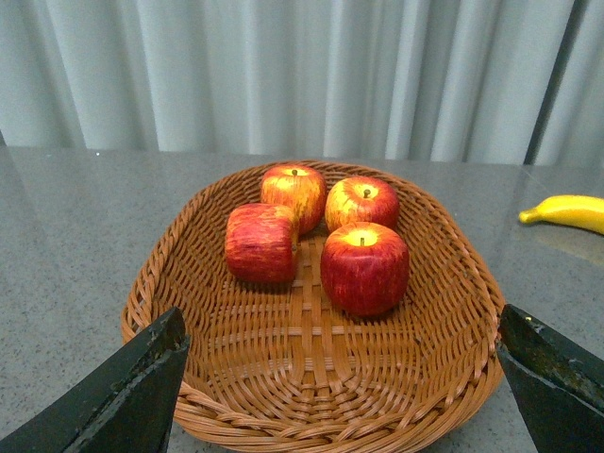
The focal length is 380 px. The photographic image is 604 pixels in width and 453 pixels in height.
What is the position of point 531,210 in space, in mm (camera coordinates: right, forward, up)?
(281, 456, 26)

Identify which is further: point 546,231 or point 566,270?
point 546,231

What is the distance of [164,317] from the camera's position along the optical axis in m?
0.09

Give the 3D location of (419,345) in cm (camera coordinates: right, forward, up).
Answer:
(8.4, 26.7, -8.1)

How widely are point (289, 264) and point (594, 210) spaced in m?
0.38

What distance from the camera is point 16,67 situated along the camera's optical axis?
24.75 inches

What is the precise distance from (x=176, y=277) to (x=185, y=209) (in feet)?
0.27

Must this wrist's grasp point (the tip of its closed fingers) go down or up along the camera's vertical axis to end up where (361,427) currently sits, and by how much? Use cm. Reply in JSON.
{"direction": "down", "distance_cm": 6.1}

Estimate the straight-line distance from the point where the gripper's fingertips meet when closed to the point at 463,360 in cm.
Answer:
15.3

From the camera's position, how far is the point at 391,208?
0.34 metres

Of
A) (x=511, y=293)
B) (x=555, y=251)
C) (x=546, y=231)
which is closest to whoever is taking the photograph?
(x=511, y=293)

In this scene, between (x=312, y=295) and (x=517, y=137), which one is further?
(x=517, y=137)

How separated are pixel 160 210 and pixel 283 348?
287mm

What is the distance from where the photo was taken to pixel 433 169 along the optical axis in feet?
2.07

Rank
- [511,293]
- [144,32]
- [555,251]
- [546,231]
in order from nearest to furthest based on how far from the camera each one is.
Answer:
[511,293] → [555,251] → [546,231] → [144,32]

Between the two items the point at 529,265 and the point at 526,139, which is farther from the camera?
the point at 526,139

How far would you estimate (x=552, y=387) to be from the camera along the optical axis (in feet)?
0.25

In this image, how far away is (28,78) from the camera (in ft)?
2.12

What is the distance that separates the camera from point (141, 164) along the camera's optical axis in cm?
62.3

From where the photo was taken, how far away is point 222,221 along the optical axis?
37.9 centimetres

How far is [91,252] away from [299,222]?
22.3cm

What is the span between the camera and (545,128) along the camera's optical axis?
2.084 feet

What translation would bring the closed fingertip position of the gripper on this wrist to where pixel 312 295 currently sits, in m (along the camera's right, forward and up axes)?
(0.001, 0.219, -0.033)

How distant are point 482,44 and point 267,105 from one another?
1.159 feet

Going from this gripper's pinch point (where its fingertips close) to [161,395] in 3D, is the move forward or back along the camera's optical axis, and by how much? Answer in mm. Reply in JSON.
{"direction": "back", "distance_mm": 18}

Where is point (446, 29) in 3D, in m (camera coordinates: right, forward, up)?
(0.227, 0.583, 0.316)

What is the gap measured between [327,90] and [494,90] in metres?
0.28
